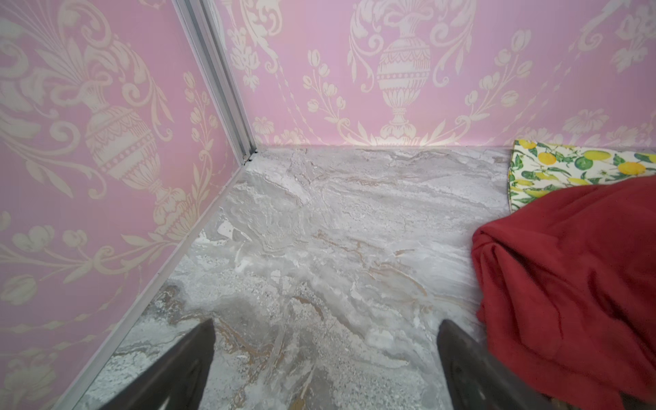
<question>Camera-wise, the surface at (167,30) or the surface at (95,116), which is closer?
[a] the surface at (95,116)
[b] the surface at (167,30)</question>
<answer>a</answer>
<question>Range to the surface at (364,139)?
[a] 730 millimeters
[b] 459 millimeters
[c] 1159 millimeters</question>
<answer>b</answer>
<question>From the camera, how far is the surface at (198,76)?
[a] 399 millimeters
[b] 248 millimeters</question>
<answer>a</answer>
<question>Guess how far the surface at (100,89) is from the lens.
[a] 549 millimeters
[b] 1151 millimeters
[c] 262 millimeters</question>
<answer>c</answer>
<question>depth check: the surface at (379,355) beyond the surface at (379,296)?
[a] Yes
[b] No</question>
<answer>b</answer>
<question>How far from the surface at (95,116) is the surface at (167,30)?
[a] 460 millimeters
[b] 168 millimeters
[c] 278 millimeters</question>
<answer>b</answer>
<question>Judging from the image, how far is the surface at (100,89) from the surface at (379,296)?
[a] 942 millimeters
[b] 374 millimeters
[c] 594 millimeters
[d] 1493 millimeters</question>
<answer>b</answer>
